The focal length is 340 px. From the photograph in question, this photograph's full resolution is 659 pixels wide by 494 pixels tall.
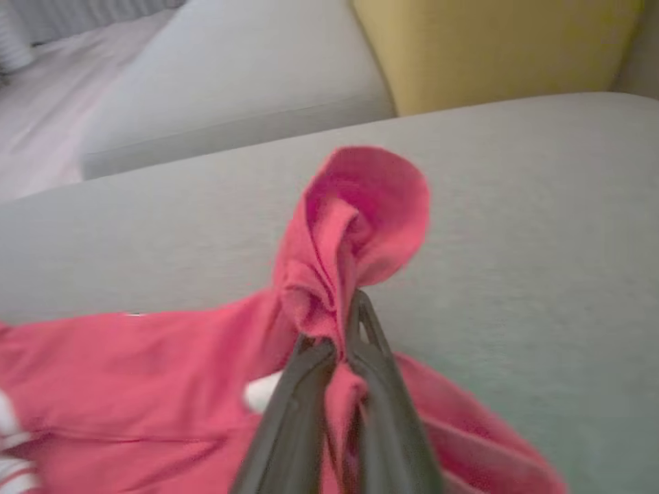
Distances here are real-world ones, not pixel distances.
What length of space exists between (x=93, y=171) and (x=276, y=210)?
18.44 inches

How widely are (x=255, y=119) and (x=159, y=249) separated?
0.333 metres

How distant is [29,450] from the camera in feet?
0.613

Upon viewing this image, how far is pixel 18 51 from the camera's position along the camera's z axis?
261.5cm

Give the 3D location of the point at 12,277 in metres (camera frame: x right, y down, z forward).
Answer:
(-0.294, 0.028, 0.307)

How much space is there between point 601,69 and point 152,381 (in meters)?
0.651

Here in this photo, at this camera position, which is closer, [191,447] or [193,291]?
[191,447]

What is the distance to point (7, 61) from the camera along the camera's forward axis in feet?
8.448

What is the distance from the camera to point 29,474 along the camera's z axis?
0.173 metres

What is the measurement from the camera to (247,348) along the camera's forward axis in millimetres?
193

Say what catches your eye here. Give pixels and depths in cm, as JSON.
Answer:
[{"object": "garment", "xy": [138, 371], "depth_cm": 20.1}]

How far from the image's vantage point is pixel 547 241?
234 millimetres

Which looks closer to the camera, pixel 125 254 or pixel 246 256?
pixel 246 256

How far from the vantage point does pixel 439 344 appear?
194 millimetres

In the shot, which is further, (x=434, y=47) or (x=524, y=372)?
(x=434, y=47)

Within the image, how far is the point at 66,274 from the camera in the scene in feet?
0.961

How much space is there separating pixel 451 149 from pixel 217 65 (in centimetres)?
51.2

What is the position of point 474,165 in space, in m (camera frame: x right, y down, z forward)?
(0.130, -0.073, 0.304)
